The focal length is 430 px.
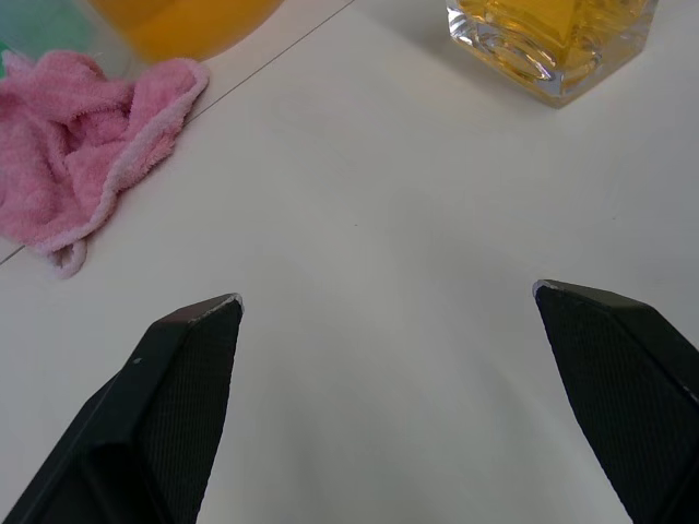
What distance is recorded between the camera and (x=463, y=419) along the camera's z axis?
0.482 ft

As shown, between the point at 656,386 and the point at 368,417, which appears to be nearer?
the point at 656,386

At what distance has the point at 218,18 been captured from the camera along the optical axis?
310mm

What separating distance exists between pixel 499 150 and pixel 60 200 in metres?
0.270

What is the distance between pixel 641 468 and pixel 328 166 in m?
0.194

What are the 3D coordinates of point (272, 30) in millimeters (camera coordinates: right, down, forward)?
(-58, -175, 322)

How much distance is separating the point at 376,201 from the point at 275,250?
0.180 feet

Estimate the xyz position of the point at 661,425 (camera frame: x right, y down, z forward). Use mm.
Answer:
(45, 24, 62)

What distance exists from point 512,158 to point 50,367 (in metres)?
0.260

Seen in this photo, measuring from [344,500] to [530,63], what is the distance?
0.206 metres

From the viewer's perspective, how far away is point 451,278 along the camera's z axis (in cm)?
17.5

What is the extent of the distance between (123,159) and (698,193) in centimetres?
29.7

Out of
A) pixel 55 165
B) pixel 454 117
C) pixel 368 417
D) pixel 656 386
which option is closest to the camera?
pixel 656 386

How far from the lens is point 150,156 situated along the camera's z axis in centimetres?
27.7

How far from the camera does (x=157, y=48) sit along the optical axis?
32.0 cm

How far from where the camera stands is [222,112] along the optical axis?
11.51 inches

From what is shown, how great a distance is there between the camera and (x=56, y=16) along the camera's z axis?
0.299 metres

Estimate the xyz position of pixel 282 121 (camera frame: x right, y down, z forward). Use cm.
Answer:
(-4.2, -8.7, 26.6)

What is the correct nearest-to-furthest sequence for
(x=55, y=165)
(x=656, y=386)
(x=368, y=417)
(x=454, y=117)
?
(x=656, y=386), (x=368, y=417), (x=454, y=117), (x=55, y=165)

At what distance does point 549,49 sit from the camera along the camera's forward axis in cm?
19.0

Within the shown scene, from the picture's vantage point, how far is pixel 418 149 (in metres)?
0.217

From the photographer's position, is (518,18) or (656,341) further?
(518,18)

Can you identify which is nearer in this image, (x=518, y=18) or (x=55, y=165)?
(x=518, y=18)
